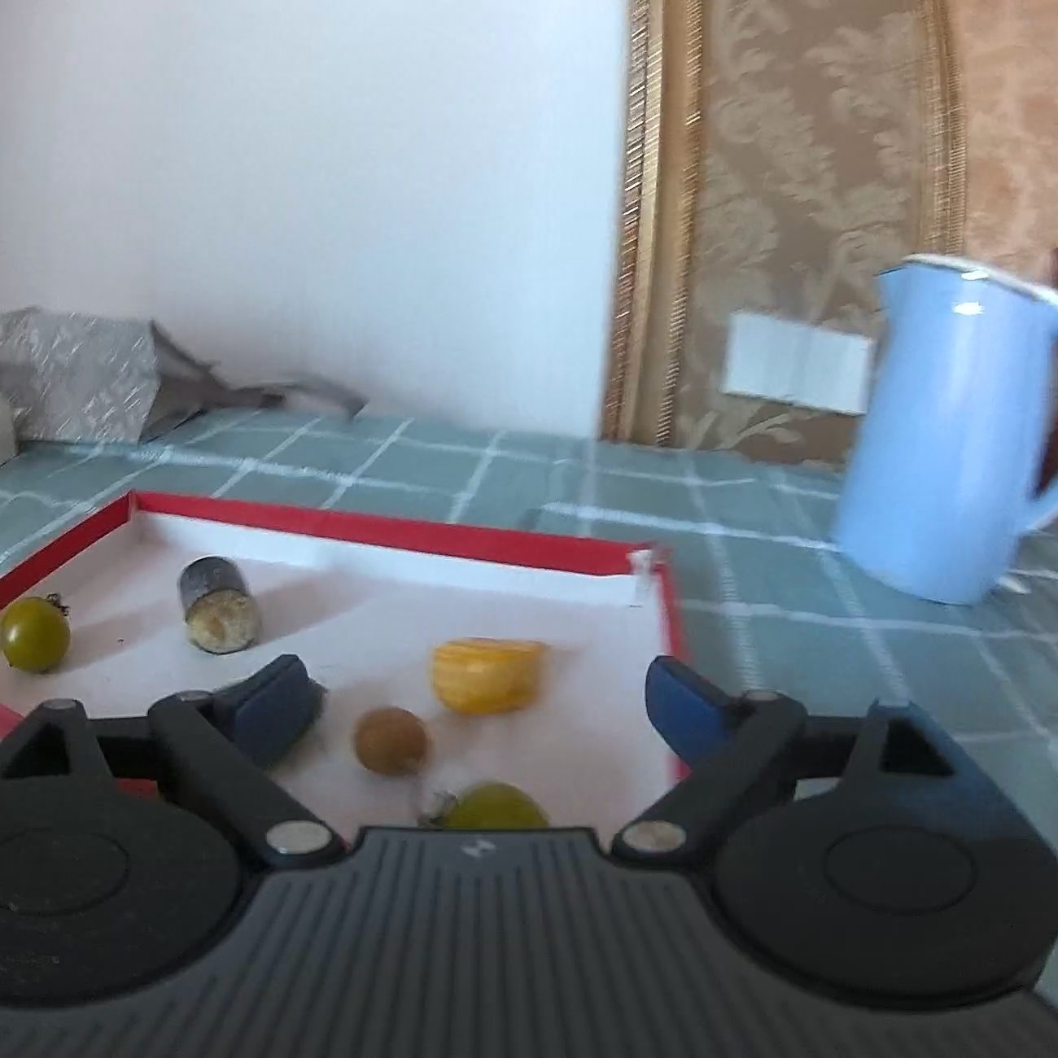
How far should the jaws open to grab the yellow fruit chunk seen at (474, 674) in inches?
Answer: It's about 1.2 inches across.
What is the length of the yellow fruit chunk seen at (474, 674) at its widest or tallest, whichever is longer in inches?
Answer: It measures roughly 1.7 inches.
what is distance of the yellow fruit chunk seen at (474, 674) to the camera
Measure in inches.
Answer: Approximately 9.0 inches.
